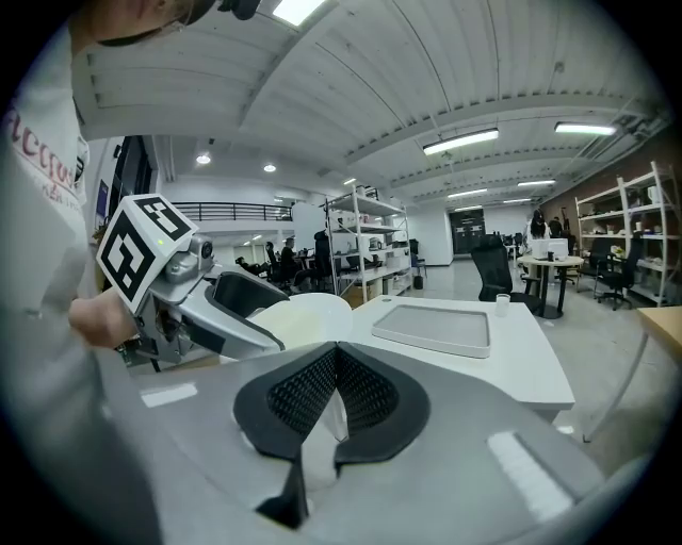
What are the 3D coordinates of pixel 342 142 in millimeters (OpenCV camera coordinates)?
(3, -1897, 2031)

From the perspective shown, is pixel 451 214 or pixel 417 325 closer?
pixel 417 325

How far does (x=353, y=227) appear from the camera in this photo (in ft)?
6.730

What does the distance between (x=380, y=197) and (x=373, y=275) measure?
2.229m

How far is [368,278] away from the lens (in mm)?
2046

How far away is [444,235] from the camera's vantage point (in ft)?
15.420

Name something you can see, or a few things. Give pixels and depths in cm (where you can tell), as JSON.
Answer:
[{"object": "white table", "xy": [523, 362]}, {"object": "grey tray", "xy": [435, 329], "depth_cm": 42.3}]

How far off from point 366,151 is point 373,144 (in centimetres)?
16.3

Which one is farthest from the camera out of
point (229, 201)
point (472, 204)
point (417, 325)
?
point (229, 201)

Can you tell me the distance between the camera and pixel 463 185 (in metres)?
3.813

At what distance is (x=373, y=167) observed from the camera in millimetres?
2905

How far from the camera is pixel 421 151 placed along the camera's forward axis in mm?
2306

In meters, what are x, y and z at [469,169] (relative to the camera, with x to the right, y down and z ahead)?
(2.591, -2.036, 2.464)

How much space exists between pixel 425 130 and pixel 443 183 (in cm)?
291.3

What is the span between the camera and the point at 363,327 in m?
0.546

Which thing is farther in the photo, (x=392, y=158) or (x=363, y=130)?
(x=392, y=158)

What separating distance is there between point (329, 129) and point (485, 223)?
553.1cm

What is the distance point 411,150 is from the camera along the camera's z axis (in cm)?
228.8
